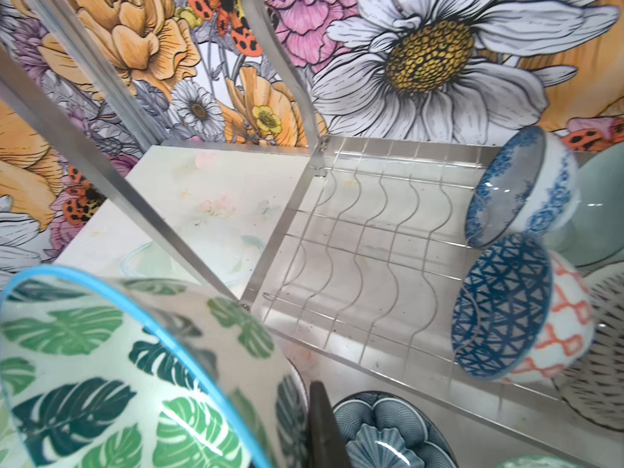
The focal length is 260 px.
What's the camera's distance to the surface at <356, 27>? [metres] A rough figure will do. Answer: about 0.36 metres
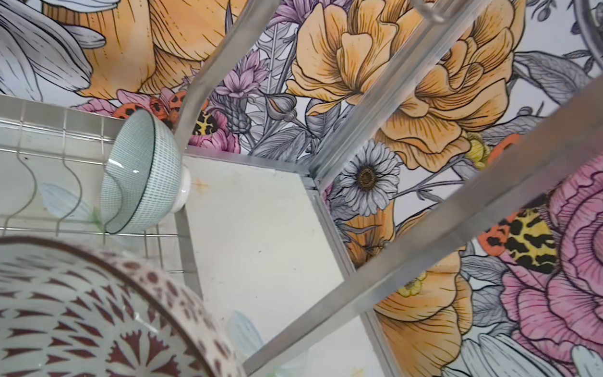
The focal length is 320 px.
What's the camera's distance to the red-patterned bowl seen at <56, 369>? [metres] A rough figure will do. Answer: about 0.10 metres
